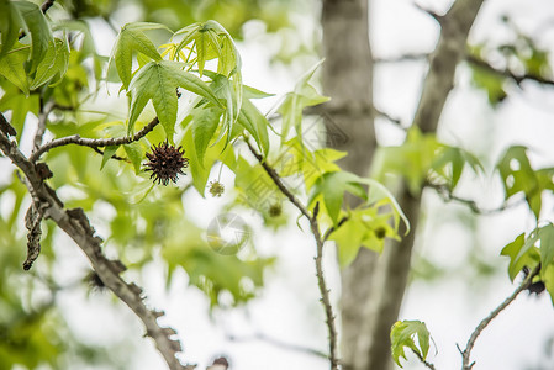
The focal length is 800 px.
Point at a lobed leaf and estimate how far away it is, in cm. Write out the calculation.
Location: (131, 46)
Edge pixels: (119, 74), (148, 22)
Size in the image = √((148 - 119)² + (74 - 22)²) = 60 px
True size ≈ 4.2 cm
Depth = focal length · true size / size in the image = 800 · 4.2 / 60 = 56.0 cm
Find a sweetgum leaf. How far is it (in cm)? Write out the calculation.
Location: (163, 91)
Edge pixels: (131, 101), (201, 80)
Size in the image = √((201 - 131)² + (101 - 80)²) = 73 px
True size ≈ 4.9 cm
Depth = focal length · true size / size in the image = 800 · 4.9 / 73 = 53.7 cm
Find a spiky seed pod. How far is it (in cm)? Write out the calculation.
Location: (165, 163)
Edge pixels: (147, 170), (184, 152)
Size in the image = √((184 - 147)² + (170 - 152)²) = 41 px
True size ≈ 3.2 cm
Depth = focal length · true size / size in the image = 800 · 3.2 / 41 = 62.4 cm
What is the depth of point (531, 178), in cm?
79.8
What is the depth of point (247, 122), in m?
0.60
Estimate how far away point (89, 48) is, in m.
0.82
